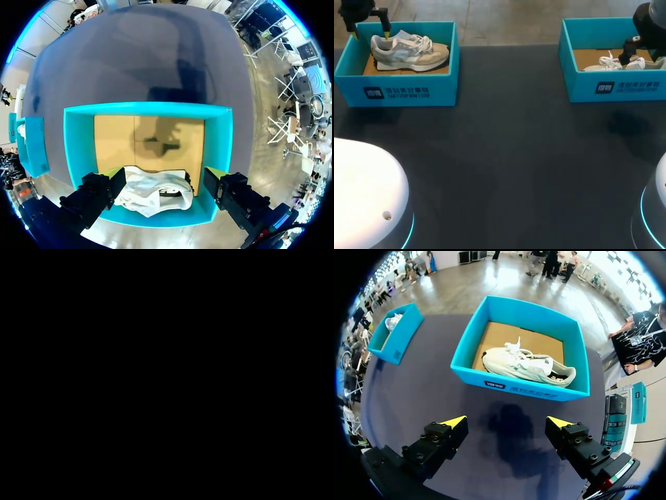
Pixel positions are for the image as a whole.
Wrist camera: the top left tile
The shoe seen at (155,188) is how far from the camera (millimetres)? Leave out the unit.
228
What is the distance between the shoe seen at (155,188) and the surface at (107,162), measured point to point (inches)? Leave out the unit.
7.6
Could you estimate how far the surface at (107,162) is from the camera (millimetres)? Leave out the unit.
317
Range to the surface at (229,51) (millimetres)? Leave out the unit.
322
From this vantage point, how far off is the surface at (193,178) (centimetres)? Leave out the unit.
32.5
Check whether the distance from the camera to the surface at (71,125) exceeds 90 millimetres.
Yes
